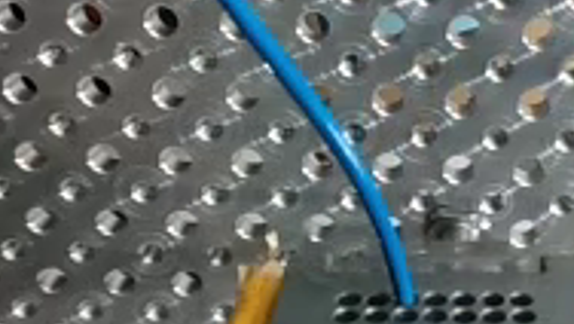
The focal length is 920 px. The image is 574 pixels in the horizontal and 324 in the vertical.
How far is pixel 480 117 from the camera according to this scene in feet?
0.823

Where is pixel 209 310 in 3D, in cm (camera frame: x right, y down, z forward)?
(-2.4, 4.5, 28.8)

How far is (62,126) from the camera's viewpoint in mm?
273

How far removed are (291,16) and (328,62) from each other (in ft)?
0.051

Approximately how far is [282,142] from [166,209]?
0.041m

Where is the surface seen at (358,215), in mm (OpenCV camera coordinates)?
(21, 16, 267)

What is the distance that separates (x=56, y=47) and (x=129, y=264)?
6.7 cm

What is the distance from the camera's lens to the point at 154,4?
0.825 feet

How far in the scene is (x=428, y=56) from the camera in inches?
9.72

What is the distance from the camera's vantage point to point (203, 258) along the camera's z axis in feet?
0.923

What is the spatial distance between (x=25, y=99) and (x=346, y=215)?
0.095 meters

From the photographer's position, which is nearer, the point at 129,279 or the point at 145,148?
the point at 145,148

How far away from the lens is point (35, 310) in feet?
0.976

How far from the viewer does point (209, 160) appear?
26.8 cm

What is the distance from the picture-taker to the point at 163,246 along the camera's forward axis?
0.281 metres
